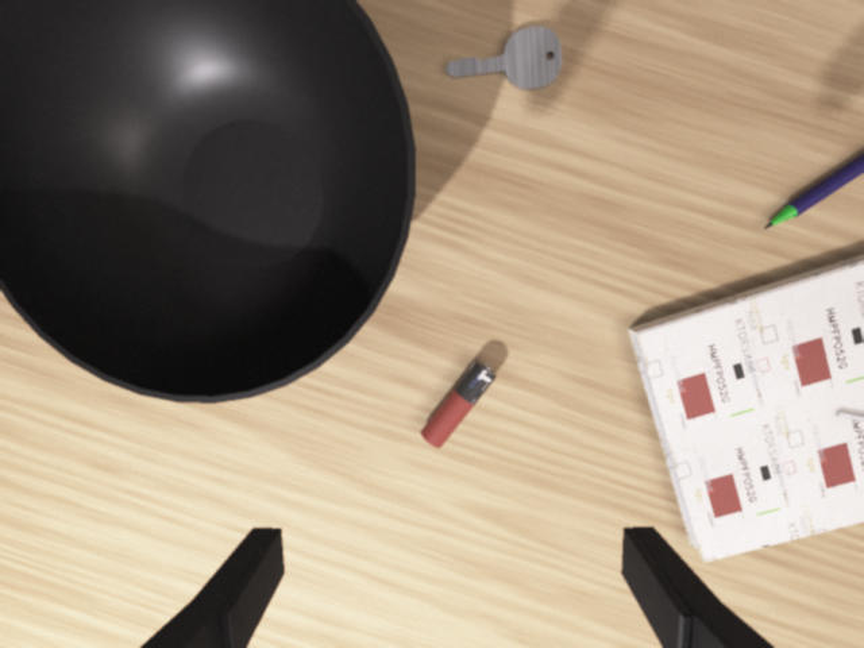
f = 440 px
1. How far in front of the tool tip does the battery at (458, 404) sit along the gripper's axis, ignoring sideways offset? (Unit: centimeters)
11.6 cm along the approach axis.
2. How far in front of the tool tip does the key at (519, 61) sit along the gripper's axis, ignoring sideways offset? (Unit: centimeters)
12.4 cm along the approach axis.
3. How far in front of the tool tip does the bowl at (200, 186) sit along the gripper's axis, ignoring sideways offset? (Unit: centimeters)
13.0 cm along the approach axis.
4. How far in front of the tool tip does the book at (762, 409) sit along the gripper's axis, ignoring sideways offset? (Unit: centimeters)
11.3 cm along the approach axis.
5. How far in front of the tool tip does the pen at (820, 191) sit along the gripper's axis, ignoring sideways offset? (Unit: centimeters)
11.6 cm along the approach axis.
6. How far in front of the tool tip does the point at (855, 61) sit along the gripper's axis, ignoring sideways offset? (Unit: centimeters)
12.3 cm along the approach axis.
